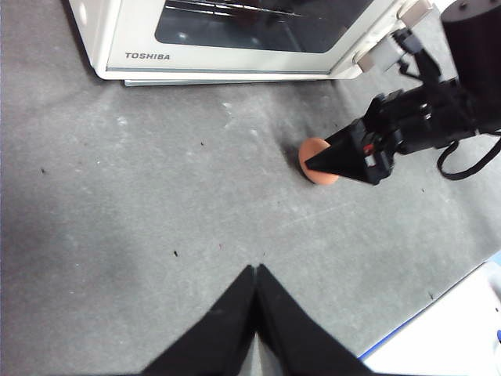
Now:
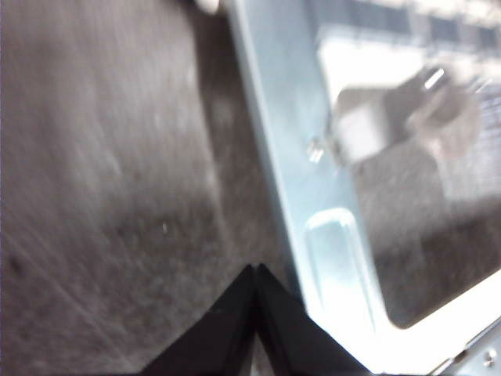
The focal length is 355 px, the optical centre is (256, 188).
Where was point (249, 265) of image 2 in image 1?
on the gripper
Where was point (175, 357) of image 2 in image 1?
on the gripper
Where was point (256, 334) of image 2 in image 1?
on the gripper
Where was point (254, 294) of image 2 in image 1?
on the gripper
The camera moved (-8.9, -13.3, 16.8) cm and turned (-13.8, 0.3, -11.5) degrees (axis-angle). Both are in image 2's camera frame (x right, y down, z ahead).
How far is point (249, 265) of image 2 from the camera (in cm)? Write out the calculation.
Same point in image 1: it moves with the camera, so can't triangulate
Depth by eye ≈ 12.1 cm
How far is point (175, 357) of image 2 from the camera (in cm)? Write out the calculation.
Same point in image 1: it moves with the camera, so can't triangulate
Depth by eye ≈ 7.2 cm
